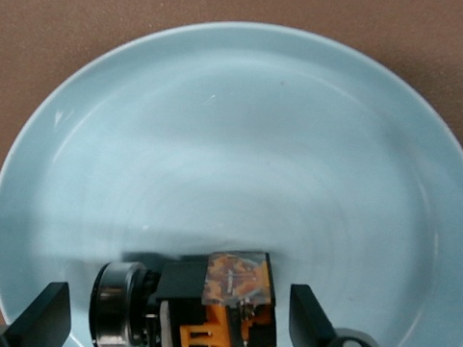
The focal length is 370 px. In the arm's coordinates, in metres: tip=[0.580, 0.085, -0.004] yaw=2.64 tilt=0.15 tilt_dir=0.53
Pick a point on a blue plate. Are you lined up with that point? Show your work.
Blue plate: at (207, 137)
Spot straight below the gripper: (179, 304)
Offset right in the picture ≈ 0.014 m
Offset up in the picture ≈ 0.075 m
Picture right, in the arm's axes = (cos(yaw), sin(yaw)) = (cos(2.64), sin(2.64)) = (-0.877, 0.481)
Picture up, in the arm's axes = (-sin(yaw), cos(yaw)) = (-0.481, -0.877)
Move = offset right * picture right + offset up * picture up = 0.014 * (-0.877, 0.481) + 0.075 * (-0.481, -0.877) = (-0.048, -0.059) m
Target = tip + move = (0.580, 0.085) + (-0.048, -0.059) = (0.532, 0.026) m
Distance to move = sqrt((-0.048)^2 + (-0.059)^2) = 0.076 m
Lined up (within 0.02 m)? 0.076 >= 0.02, so no
